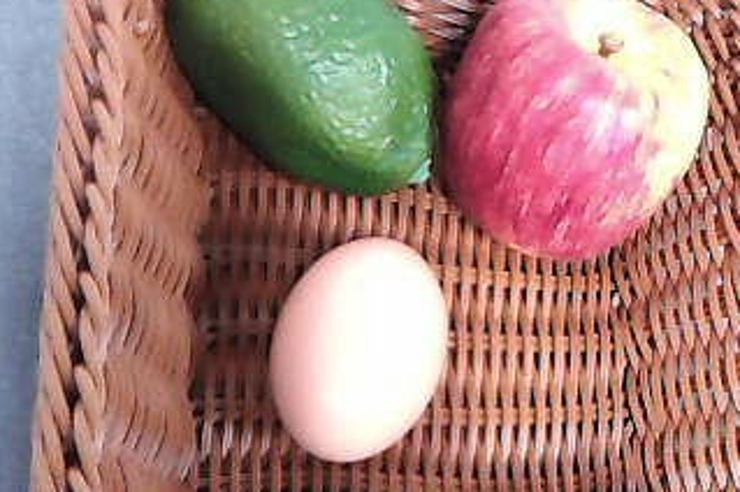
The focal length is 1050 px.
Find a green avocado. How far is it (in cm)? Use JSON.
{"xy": [295, 47], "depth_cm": 26.8}
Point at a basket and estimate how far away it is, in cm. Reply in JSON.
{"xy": [650, 379], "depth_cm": 32.2}
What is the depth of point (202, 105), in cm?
30.3
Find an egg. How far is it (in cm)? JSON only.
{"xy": [360, 321], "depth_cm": 25.9}
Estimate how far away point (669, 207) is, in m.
0.33
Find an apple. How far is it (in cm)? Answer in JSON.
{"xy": [578, 100], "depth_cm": 26.9}
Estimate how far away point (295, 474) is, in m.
0.28
